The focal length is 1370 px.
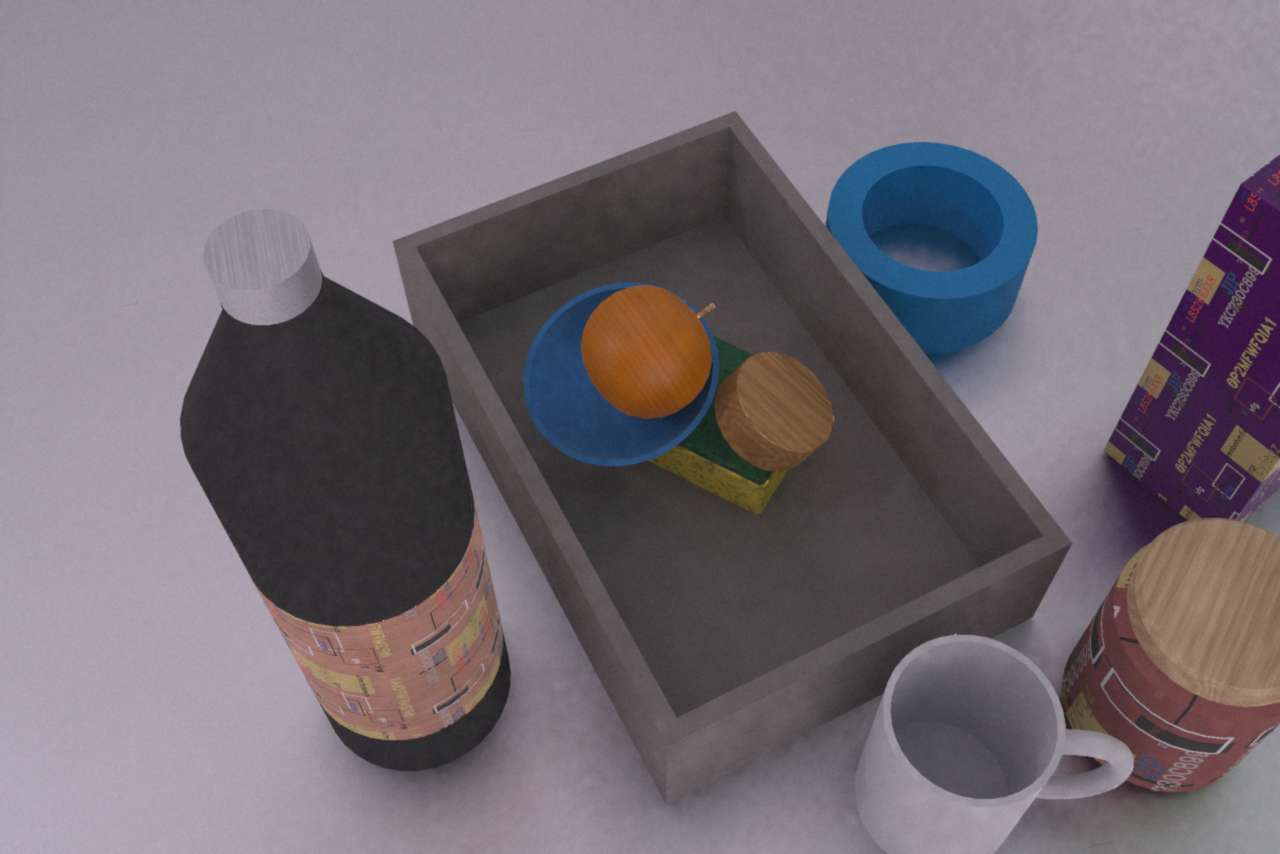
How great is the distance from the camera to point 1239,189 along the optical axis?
21.52 inches

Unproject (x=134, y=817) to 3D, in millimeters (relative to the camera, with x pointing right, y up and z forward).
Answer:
(-226, -174, 612)

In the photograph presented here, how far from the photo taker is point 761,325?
2.477ft

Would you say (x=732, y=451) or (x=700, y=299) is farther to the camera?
(x=700, y=299)

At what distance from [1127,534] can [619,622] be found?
27.5cm

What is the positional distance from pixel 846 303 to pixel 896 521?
4.43 inches

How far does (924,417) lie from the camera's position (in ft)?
2.171

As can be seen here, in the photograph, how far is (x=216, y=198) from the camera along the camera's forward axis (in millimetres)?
814

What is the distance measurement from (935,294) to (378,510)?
0.373m

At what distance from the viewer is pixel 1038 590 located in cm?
63.0

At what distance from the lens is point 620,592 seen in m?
0.667

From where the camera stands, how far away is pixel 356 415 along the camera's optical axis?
1.370 feet

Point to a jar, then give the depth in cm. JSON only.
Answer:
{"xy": [1184, 654], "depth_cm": 53.0}

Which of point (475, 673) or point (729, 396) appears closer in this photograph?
point (475, 673)

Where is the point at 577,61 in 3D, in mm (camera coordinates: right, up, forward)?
(-40, 234, 876)

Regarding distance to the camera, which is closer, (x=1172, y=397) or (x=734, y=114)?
(x=1172, y=397)

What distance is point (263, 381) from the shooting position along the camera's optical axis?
0.404 m

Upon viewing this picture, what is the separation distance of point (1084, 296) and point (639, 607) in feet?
1.033
